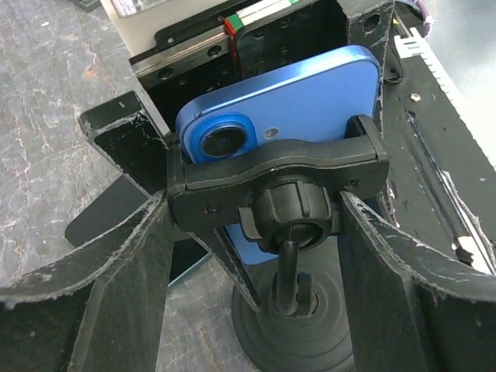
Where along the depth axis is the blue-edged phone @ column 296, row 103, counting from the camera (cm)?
12.8 cm
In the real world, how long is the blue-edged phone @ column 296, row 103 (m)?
0.068 m
